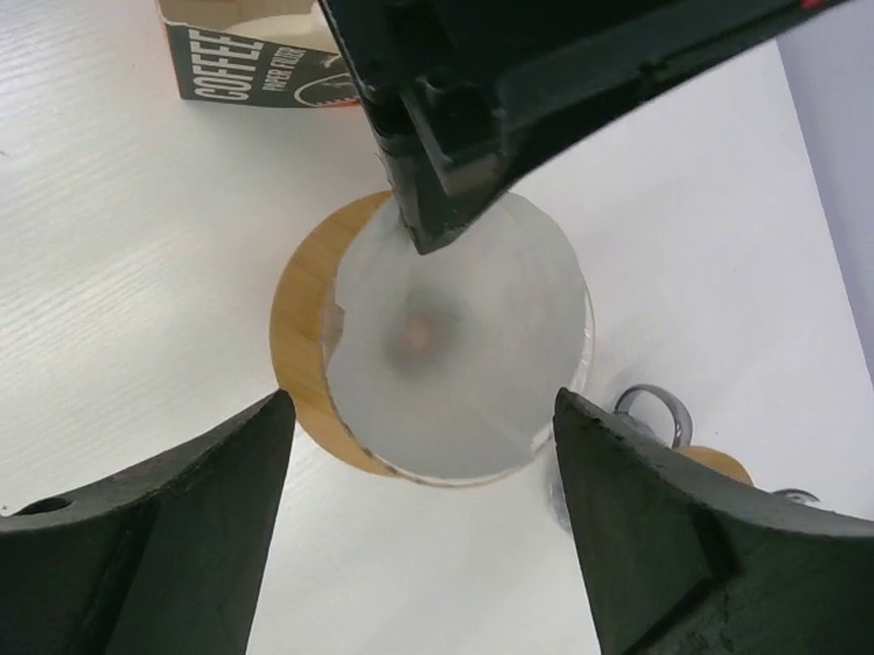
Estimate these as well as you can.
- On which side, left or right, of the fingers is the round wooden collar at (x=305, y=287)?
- Hmm, left.
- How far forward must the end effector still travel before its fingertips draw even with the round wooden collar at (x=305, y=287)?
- 0.06 m along the approach axis.
